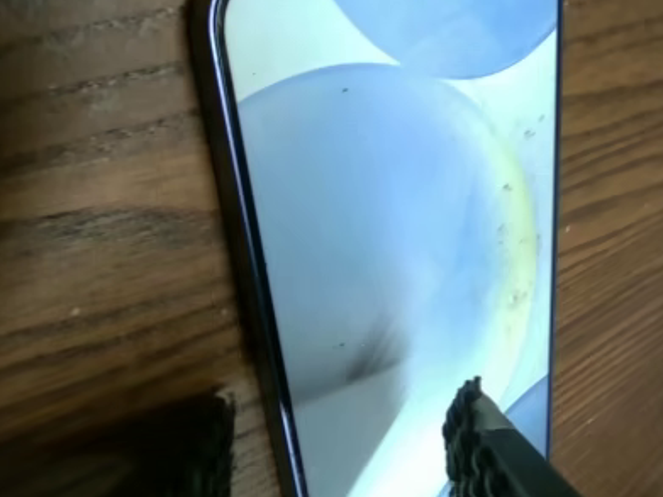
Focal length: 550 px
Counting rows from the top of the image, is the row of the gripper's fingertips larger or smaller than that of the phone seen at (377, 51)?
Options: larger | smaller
larger
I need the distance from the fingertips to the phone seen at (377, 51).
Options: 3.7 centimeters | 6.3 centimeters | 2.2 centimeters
6.3 centimeters
